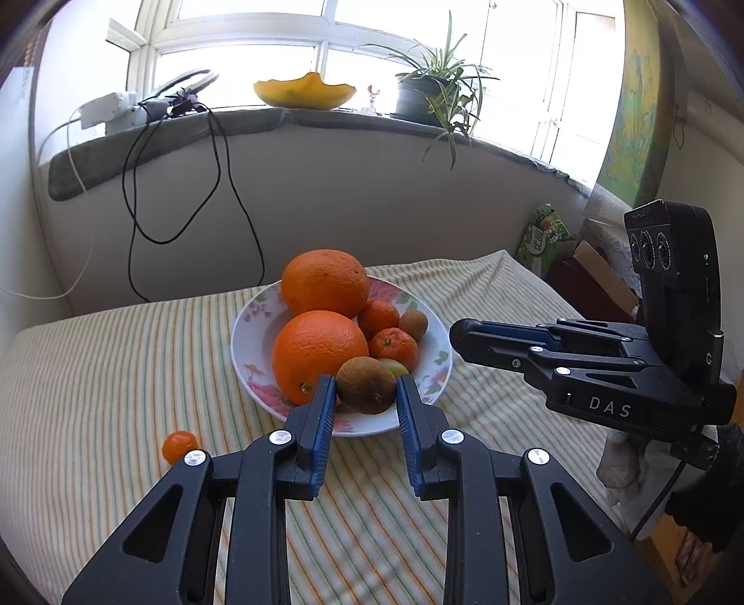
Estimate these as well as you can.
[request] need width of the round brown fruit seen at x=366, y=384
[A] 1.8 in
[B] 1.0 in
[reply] [B]
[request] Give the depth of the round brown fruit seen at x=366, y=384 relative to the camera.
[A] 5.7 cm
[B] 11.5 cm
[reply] [B]
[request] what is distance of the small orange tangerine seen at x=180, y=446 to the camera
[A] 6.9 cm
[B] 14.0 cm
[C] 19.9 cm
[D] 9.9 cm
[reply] [B]
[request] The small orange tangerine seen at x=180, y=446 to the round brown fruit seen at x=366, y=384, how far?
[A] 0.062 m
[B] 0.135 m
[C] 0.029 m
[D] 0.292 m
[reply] [B]
